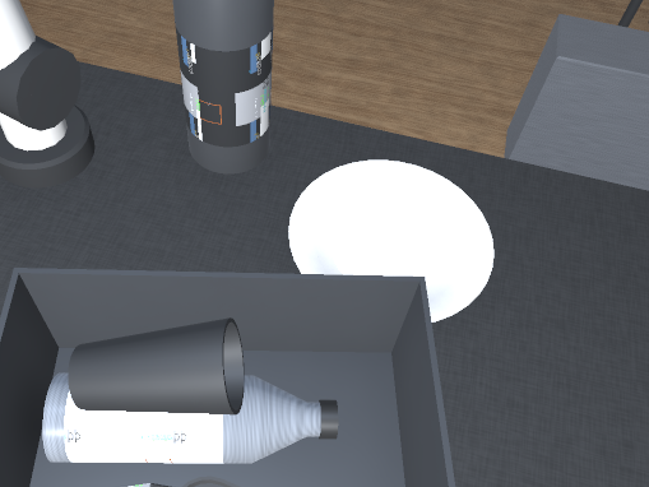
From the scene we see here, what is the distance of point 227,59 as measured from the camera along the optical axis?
22.51 inches

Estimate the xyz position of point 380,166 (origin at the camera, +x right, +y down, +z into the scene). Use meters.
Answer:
(0.058, -0.080, 0.684)

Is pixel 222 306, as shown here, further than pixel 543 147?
No

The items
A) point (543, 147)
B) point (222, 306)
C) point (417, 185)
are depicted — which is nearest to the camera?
point (222, 306)

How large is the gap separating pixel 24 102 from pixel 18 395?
0.26m

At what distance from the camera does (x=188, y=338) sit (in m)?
0.42

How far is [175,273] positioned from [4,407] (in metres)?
0.15

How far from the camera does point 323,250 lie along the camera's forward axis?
0.63 m

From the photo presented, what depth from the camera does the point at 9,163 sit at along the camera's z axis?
0.63m

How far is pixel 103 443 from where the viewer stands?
0.45 meters

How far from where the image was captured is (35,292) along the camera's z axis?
47.7 centimetres

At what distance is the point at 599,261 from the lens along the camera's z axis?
665mm

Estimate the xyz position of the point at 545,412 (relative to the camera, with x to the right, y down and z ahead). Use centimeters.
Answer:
(19.0, 14.6, 56.1)

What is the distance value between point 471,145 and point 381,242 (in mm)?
1242

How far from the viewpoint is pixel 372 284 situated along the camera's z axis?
485 mm

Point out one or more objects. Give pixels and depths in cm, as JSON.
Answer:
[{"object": "bottle", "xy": [182, 432], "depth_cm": 45.6}, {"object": "cup", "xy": [162, 371], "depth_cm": 41.0}, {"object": "plate", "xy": [394, 231], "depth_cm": 65.8}]

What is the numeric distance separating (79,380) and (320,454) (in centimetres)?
20.3
